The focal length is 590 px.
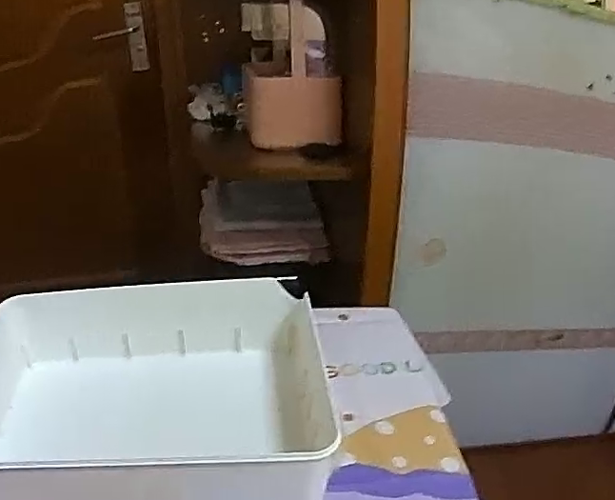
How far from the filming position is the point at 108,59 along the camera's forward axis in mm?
1441

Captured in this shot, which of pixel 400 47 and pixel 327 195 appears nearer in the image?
pixel 400 47

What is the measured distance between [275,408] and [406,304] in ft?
2.185

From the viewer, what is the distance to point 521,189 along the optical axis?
3.565ft

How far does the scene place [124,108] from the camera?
1.508 meters

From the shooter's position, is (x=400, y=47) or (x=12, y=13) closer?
(x=400, y=47)

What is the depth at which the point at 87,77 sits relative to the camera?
145.0cm

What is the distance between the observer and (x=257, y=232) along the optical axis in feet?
4.408

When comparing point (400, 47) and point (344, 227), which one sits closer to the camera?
point (400, 47)

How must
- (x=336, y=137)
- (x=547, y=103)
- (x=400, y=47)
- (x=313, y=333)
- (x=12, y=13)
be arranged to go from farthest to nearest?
(x=12, y=13)
(x=336, y=137)
(x=547, y=103)
(x=400, y=47)
(x=313, y=333)

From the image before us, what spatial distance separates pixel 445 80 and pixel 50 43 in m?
1.013

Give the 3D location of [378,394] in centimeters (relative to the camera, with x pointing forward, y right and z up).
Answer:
(56.4, 7.2, -14.0)

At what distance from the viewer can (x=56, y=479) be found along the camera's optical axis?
1.176ft

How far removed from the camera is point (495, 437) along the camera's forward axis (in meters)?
1.396

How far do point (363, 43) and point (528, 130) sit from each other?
1.119 feet

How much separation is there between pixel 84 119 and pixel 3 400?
1161mm

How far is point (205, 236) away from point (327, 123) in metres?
0.406

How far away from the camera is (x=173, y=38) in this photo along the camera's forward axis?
1.436m

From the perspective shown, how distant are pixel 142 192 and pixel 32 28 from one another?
1.884 feet

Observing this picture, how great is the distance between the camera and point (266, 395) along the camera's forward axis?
1.825 ft

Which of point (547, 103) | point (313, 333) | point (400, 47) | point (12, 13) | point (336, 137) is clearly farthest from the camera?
point (12, 13)

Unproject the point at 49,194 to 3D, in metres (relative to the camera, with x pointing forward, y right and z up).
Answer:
(1.568, -0.727, 0.189)

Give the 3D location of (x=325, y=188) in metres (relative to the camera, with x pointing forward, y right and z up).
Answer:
(1.328, 0.042, 0.142)
